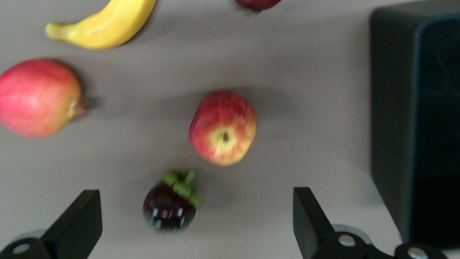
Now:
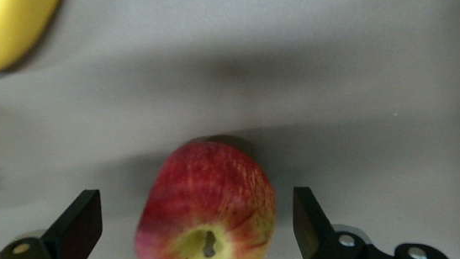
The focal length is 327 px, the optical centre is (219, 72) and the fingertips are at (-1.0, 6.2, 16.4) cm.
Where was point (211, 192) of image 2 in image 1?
[229, 114]
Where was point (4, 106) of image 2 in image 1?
[113, 63]
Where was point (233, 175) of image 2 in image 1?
[239, 108]
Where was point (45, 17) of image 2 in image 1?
[145, 19]
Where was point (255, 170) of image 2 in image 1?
[248, 106]
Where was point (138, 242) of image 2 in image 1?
[192, 135]
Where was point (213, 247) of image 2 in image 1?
[227, 138]
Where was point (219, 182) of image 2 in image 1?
[232, 110]
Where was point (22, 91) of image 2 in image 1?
[124, 56]
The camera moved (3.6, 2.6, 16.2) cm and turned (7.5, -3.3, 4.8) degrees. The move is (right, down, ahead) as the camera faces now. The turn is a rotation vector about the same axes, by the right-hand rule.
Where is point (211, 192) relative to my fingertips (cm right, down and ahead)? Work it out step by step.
In image 1: (229, 114)
Lens distortion: small
Corrected for the turn = (229, 114) rotated by (-7.5, 3.3, -4.8) degrees = (254, 157)
Parallax in x = 254 − 211 = 43 px
Pixels from centre = 254 − 219 = 35 px
Depth = (focal length × move right − pixels from centre × move ahead) / parallax = (327 × 3.6 − 35 × 16.2) / 43 = (1177.2 − 567) / 43 = 610.2 / 43 = 14.2 cm
Right of the camera = (x − centre x) × depth / focal length = (211 − 219) × 14.2 / 327 = -0.3 cm
Down from the camera = (y − centre y) × depth / focal length = (192 − 72) × 14.2 / 327 = 5.2 cm
Offset = (right, down, depth) − fingertips = (-0.3, 5.2, 14.2) − (-1.0, 6.2, 16.4) = (0.7, -1.0, -2.2) cm
Between the fingers? maybe
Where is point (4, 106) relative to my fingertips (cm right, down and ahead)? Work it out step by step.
In image 1: (113, 63)
Lens distortion: small
Corrected for the turn = (113, 63) rotated by (-7.5, 3.3, -4.8) degrees = (134, 114)
Parallax in x = 134 − 4 = 130 px
Pixels from centre = 134 − 219 = -85 px
Depth = (focal length × move right − pixels from centre × move ahead) / parallax = (327 × 3.6 − (-85) × 16.2) / 130 = (1177.2 − (-1377)) / 130 = 2554.2 / 130 = 19.6 cm
Right of the camera ≈ -13.0 cm
Down from the camera ≈ 2.1 cm
Offset = (right, down, depth) − fingertips = (-13.0, 2.1, 19.6) − (-1.0, 6.2, 16.4) = (-12.0, -4.1, 3.2) cm
Between the fingers? no
